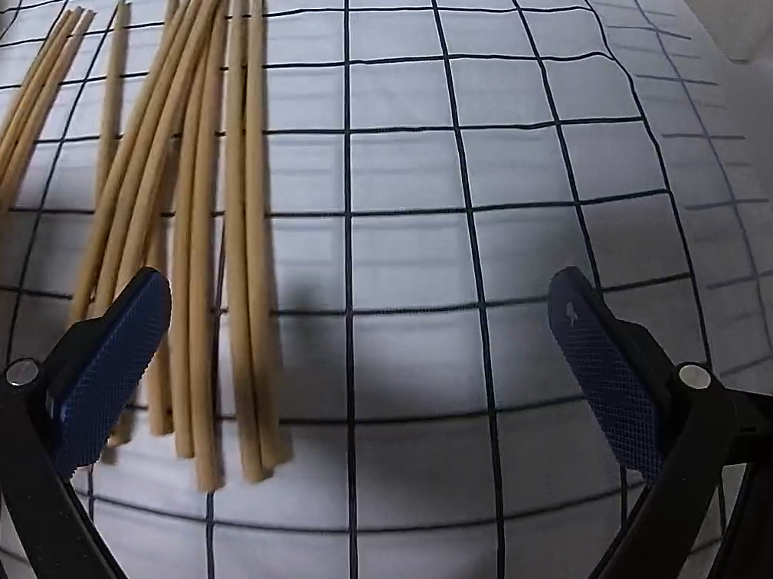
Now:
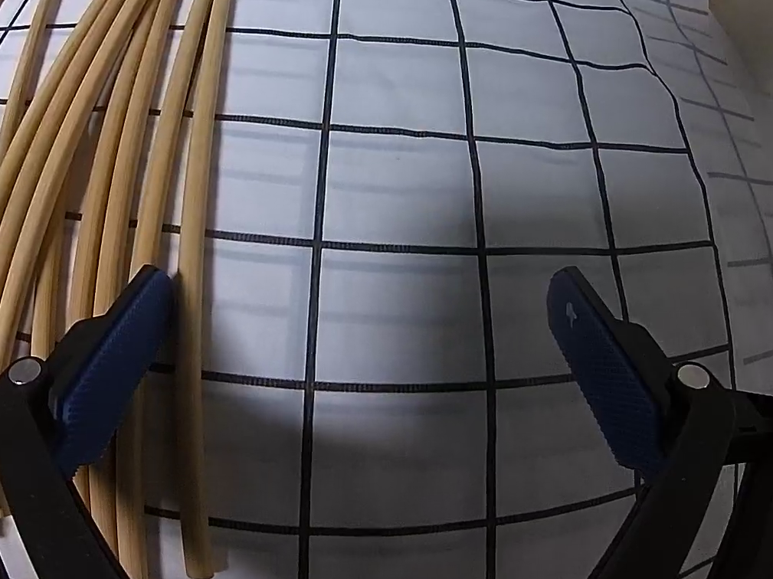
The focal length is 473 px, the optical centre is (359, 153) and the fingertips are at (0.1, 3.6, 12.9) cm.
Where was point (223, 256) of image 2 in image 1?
[282, 230]
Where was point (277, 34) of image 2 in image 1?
[303, 66]
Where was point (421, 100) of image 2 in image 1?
[417, 104]
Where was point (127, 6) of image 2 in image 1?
[186, 55]
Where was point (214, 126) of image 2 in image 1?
[263, 139]
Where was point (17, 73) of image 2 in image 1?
[104, 115]
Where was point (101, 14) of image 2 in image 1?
[166, 63]
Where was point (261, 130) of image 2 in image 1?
[299, 139]
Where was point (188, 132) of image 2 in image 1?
[246, 145]
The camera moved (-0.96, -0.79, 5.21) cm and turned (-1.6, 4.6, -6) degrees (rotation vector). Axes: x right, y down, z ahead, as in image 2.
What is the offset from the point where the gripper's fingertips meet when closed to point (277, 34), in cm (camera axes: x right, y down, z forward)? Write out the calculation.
In image 1: (303, 66)
Lens distortion: too large to triangulate
Depth ≈ 16.6 cm
Right of the camera ≈ -3.0 cm
Down from the camera ≈ -4.3 cm
Offset = (right, down, depth) − fingertips = (-3.0, -4.3, 16.6) − (0.1, 3.6, 12.9) = (-3.1, -7.9, 3.7) cm
Between the fingers? no
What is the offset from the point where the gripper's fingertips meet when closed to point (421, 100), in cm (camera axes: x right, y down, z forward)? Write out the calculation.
In image 1: (417, 104)
Lens distortion: small
Corrected for the turn = (417, 104) rotated by (1.6, -4.6, 6) degrees = (384, 95)
Disparity in x = 384 − 421 = -37 px
Pixels from centre = 384 − 359 = 25 px
Depth = (focal length × move right − pixels from centre × move ahead) / disparity = (473 × (-0.96) − 25 × 5.21) / (-37) = (-454.08 − 130.25) / (-37) = -584.33 / (-37) = 15.8 cm
Right of the camera = (x − centre x) × depth / focal length = (421 − 359) × 15.8 / 473 = 2.1 cm
Down from the camera = (y − centre y) × depth / focal length = (100 − 153) × 15.8 / 473 = -1.8 cm
Offset = (right, down, depth) − fingertips = (2.1, -1.8, 15.8) − (0.1, 3.6, 12.9) = (2.0, -5.4, 2.9) cm
Between the fingers? no
